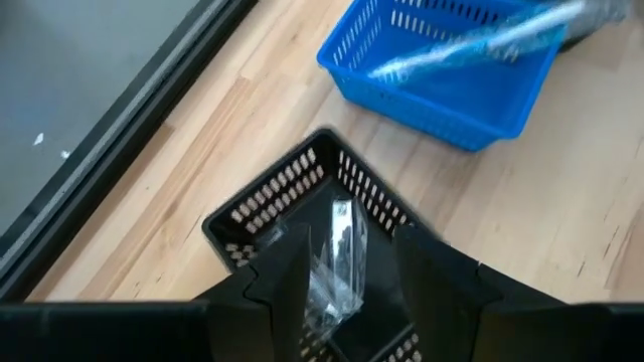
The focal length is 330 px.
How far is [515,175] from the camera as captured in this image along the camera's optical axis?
0.830 feet

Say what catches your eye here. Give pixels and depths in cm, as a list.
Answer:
- light-blue toothbrush (473, 45): 24.3 cm
- black bin (301, 191): 25.9 cm

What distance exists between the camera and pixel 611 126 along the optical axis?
25.7 cm

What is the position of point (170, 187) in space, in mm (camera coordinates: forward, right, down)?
(286, -136, 3)

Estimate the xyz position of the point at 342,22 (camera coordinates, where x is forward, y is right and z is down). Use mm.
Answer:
(253, 14, -126)

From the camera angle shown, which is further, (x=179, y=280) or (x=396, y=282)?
(x=179, y=280)

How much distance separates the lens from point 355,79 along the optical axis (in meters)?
0.24

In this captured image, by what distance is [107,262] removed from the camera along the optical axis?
270 millimetres

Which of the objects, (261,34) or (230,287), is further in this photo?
(261,34)

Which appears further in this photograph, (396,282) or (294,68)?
(294,68)

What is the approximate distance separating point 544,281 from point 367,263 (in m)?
0.12

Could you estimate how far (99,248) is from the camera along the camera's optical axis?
0.901 feet

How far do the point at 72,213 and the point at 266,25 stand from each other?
0.827 ft

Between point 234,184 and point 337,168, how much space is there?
0.09 metres

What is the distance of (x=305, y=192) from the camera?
10.33 inches

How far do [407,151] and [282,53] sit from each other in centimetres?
15.9

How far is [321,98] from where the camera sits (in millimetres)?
299

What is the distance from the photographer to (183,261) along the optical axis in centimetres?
26.3
